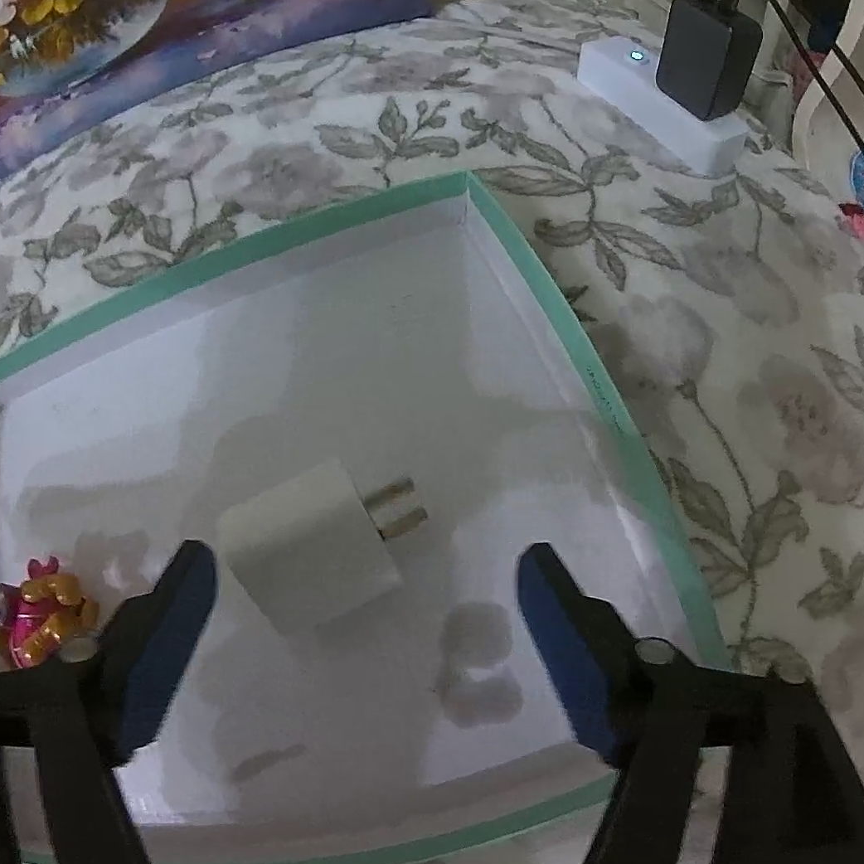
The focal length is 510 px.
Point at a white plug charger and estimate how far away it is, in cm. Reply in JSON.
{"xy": [312, 549], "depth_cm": 14.1}
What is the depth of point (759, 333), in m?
0.180
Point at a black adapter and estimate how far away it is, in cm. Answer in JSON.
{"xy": [706, 60], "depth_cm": 17.3}
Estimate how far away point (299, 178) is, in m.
0.258
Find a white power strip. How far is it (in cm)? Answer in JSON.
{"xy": [618, 68], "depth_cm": 23.2}
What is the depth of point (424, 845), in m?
0.111
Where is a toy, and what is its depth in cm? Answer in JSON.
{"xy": [38, 623], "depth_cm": 15.2}
